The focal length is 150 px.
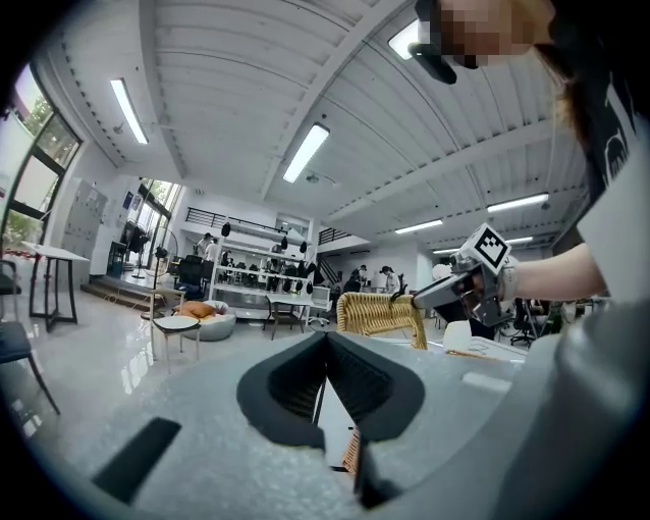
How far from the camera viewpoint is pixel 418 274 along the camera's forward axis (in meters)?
4.719

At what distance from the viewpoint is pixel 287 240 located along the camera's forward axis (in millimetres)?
3242

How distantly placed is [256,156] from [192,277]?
2628 millimetres

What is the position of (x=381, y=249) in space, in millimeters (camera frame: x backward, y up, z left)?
(-5469, 392, -2087)

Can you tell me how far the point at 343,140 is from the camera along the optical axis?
1.812 m

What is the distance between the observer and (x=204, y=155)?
2.060 m

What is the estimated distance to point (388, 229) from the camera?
472.1cm

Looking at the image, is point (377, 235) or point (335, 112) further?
point (377, 235)

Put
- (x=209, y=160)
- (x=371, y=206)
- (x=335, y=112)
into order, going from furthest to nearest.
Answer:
(x=371, y=206)
(x=209, y=160)
(x=335, y=112)

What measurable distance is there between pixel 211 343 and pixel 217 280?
1648 mm

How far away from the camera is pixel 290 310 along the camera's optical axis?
109.27 inches

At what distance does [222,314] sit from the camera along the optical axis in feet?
6.884

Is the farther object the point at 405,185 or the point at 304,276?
the point at 304,276

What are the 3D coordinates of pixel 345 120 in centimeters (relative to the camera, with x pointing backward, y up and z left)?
(-149.1, 171.9, -25.8)

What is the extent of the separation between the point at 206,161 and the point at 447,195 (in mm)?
4830

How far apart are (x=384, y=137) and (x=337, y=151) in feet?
2.370

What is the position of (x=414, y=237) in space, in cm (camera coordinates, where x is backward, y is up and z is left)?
(-488.5, 78.8, -310.6)

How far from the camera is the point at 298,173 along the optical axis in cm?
211.2

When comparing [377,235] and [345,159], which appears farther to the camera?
[377,235]

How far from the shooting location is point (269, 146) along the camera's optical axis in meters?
1.974

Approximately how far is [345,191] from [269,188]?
5.705ft

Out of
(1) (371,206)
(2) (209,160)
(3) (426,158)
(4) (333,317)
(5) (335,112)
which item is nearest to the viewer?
(5) (335,112)

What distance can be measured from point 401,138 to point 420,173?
2.437ft
